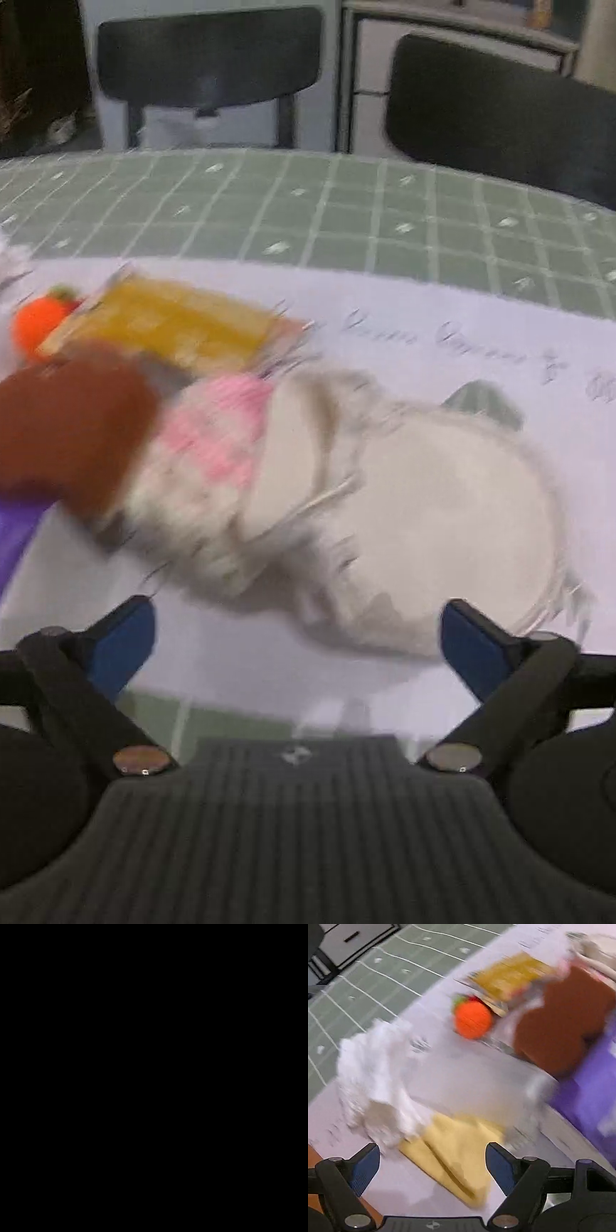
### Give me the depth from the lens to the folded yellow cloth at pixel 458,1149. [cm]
Approximately 22.6cm.

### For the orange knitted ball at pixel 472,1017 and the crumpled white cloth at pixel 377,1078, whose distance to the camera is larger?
The orange knitted ball.

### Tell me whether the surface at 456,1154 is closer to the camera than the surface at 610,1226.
No.

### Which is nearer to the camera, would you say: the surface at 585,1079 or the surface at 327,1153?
The surface at 585,1079.

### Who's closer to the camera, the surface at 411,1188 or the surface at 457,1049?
The surface at 411,1188.

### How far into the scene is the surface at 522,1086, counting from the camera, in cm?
Approximately 25.4cm.

